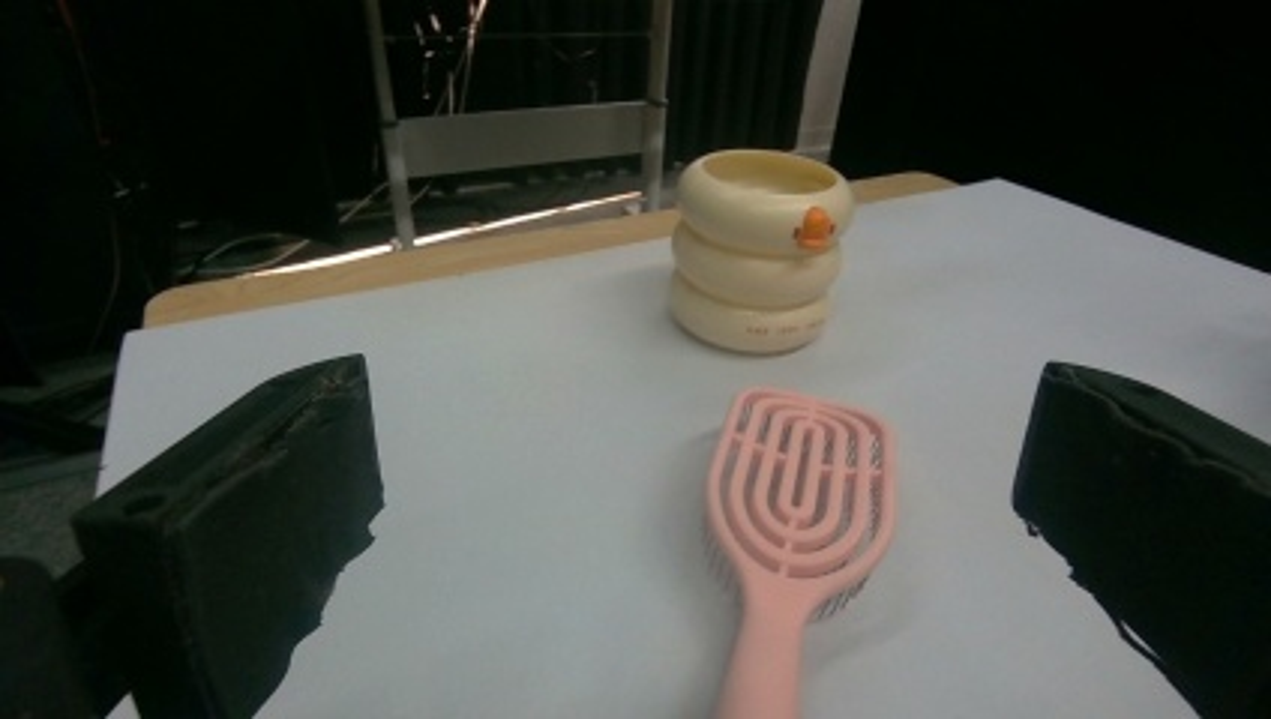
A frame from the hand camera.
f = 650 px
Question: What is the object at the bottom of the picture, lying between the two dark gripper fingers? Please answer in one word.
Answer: Hairbrush

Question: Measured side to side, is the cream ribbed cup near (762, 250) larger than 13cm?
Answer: no

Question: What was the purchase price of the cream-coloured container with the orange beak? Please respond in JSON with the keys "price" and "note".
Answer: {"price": null, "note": "The purchase price cannot be determined from the photo."}

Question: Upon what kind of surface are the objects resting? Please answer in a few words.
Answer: A white-topped table

